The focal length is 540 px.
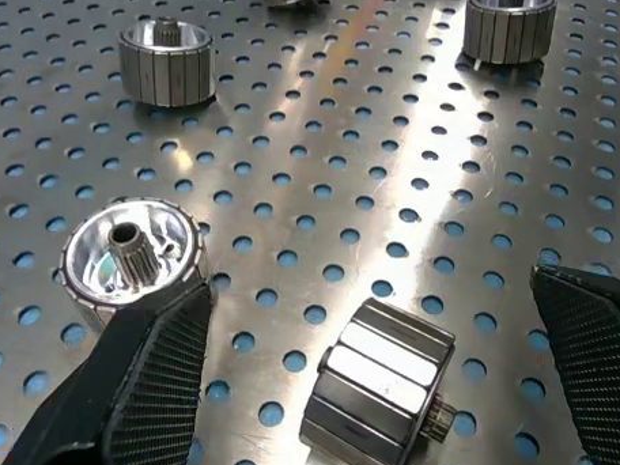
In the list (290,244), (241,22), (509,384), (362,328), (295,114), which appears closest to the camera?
(362,328)

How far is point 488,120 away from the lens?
0.210 metres

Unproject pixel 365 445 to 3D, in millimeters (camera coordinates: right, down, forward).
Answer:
(11, 42, 106)

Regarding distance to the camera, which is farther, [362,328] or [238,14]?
[238,14]

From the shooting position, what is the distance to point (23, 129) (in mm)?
203

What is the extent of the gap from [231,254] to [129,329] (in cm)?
8.7

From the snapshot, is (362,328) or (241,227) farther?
(241,227)

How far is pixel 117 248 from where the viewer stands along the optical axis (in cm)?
13.0

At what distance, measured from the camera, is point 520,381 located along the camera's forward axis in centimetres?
13.8

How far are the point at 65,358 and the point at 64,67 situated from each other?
14.0 cm

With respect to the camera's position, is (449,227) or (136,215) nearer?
(136,215)

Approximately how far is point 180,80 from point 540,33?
145mm

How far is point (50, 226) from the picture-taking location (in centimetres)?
17.5

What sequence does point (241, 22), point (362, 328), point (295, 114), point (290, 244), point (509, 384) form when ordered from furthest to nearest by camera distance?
point (241, 22) > point (295, 114) > point (290, 244) > point (509, 384) > point (362, 328)

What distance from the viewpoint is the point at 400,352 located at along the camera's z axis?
0.372 feet

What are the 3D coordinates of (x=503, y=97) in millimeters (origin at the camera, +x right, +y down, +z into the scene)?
(80, -56, 217)

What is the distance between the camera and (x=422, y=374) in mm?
110

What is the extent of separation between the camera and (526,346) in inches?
5.71

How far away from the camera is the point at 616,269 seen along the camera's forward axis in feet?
0.531

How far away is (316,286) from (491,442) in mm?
61

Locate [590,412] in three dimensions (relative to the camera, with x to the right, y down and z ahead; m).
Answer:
(0.045, 0.029, 0.085)

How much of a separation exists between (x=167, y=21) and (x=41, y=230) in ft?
0.291

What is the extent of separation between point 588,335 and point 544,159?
4.84 inches
